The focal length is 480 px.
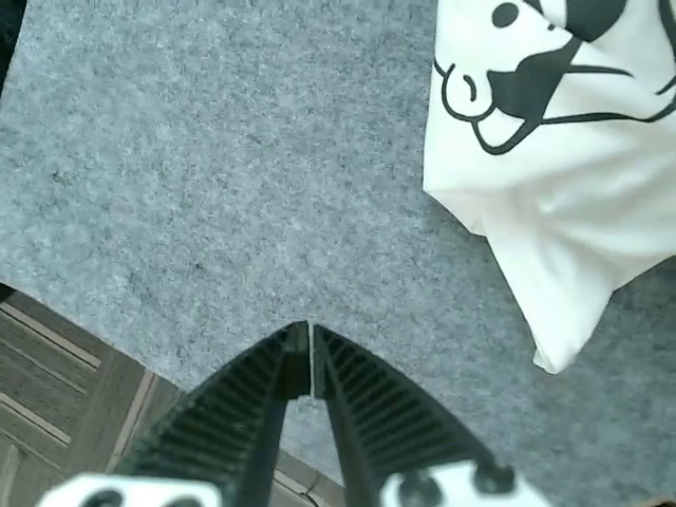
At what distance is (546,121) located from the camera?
0.184 metres

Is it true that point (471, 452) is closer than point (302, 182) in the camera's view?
Yes

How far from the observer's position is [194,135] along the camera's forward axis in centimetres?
27.1

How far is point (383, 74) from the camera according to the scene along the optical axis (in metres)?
0.242

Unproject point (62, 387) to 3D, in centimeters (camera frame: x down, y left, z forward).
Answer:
(32.5, 66.9, 117.2)

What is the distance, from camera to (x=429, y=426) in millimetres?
90

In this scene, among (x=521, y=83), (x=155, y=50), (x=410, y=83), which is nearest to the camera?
(x=521, y=83)

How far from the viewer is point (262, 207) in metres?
0.269

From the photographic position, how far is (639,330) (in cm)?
23.3

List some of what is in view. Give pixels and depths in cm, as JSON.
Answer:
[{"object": "white shirt", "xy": [560, 158], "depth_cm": 18.6}]

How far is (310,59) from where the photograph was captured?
250 mm

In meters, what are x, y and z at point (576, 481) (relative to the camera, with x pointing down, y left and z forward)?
(0.118, -0.125, 0.249)

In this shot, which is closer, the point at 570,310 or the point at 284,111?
the point at 570,310

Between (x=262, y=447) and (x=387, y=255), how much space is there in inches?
6.77

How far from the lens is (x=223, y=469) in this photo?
0.081 m

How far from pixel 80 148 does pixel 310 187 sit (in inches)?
5.74

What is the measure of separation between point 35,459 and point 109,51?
130.8 centimetres

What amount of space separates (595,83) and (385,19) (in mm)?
111
